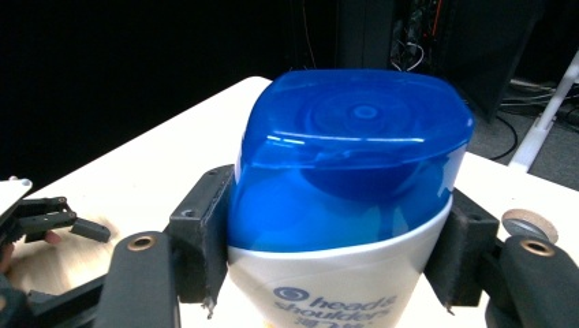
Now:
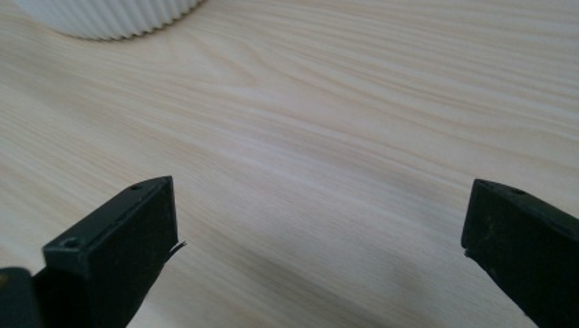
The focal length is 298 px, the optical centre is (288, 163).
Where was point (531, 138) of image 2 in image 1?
out of view
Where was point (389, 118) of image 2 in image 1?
out of view
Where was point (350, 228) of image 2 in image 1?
out of view
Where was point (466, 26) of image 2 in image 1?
out of view
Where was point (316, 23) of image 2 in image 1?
out of view
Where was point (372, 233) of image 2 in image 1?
out of view
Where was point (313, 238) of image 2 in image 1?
out of view
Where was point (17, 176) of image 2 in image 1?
out of view
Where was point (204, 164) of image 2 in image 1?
out of view
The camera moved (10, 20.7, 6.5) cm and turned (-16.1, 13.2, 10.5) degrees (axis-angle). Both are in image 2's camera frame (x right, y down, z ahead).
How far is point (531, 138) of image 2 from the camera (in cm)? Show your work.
In image 1: out of view, so can't triangulate
Estimated depth ~ 14.4 cm
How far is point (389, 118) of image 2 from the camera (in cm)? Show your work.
In image 1: out of view, so can't triangulate
Estimated depth ~ 15.5 cm
